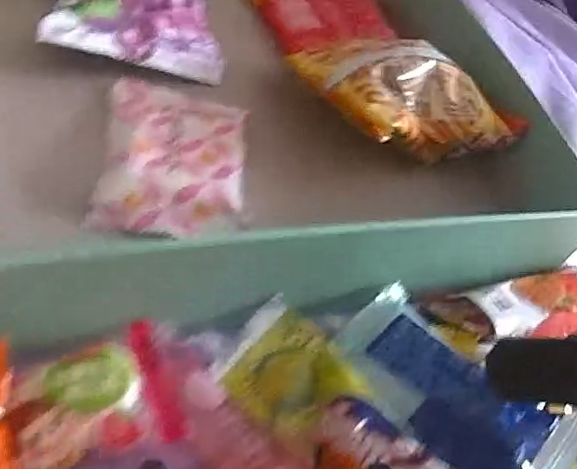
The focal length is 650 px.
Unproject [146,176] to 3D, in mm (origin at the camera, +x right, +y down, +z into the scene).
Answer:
(-54, -23, 242)

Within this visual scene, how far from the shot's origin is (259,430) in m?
0.192

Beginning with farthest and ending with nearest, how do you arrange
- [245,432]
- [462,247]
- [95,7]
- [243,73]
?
[243,73], [95,7], [462,247], [245,432]

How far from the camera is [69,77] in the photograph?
28.2 cm

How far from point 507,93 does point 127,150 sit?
18.5 centimetres

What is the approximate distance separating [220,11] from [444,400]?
246mm

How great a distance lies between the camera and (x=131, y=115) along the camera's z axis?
26.4 centimetres

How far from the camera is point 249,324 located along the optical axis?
0.728ft

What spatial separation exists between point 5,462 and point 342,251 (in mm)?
121

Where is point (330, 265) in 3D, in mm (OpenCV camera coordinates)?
(14, 10, 212)

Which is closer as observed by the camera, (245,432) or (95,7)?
(245,432)

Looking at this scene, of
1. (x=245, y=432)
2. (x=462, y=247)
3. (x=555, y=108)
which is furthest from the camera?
(x=555, y=108)

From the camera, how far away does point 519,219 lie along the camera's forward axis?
0.231 m

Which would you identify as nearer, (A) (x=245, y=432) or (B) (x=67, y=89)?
(A) (x=245, y=432)

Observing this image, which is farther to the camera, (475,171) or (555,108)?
(555,108)

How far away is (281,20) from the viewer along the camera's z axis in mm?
343

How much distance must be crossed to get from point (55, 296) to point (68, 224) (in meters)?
0.066

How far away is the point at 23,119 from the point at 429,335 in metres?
0.188

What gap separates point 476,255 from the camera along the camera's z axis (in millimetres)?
243

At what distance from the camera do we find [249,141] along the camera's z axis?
28.7cm

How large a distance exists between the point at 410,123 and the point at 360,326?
0.097 meters

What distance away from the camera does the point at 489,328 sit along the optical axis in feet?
0.777

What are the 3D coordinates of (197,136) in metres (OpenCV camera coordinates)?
(-0.038, -0.041, 0.265)
